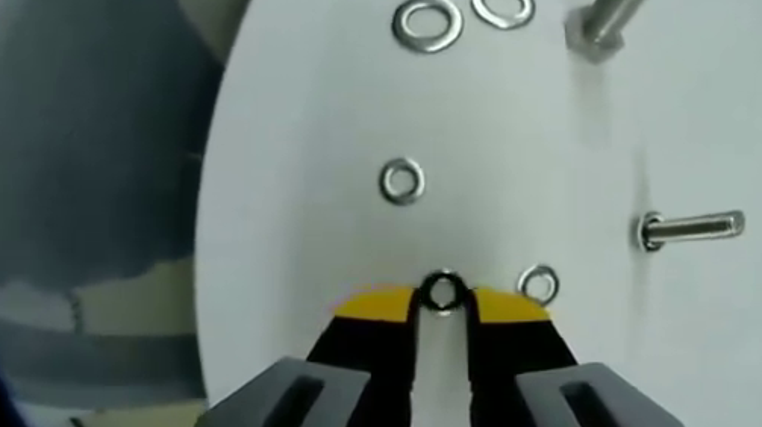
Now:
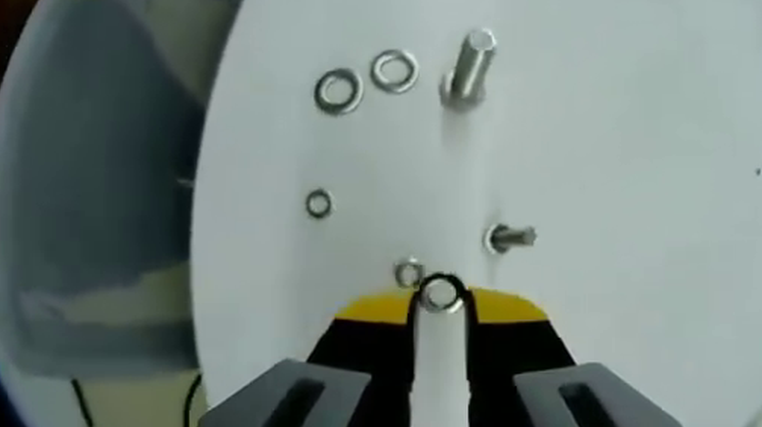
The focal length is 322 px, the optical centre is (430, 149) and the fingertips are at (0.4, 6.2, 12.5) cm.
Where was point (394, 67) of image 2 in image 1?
out of view
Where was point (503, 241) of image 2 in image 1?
[656, 235]
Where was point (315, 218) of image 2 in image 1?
[391, 201]
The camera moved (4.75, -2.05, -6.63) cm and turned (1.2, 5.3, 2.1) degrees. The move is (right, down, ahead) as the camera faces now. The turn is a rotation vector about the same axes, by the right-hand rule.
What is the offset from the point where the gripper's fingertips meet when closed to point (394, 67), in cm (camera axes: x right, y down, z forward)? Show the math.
In image 1: out of view, so can't triangulate
Depth by eye: about 23.2 cm
Right of the camera: about -2.7 cm
Down from the camera: about -6.1 cm
Offset = (right, down, depth) - fingertips = (-2.7, -6.1, 23.2) - (0.4, 6.2, 12.5) = (-3.1, -12.3, 10.7) cm
If I closed now, would that point be between the fingertips? no
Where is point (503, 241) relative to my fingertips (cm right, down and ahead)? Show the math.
In image 1: (656, 235)
Lens distortion: too large to triangulate
Depth by eye: about 17.9 cm
Right of the camera: about 4.3 cm
Down from the camera: about 5.4 cm
Offset = (right, down, depth) - fingertips = (4.3, 5.4, 17.9) - (0.4, 6.2, 12.5) = (3.9, -0.8, 5.4) cm
If I closed now, would that point be between the fingertips? no
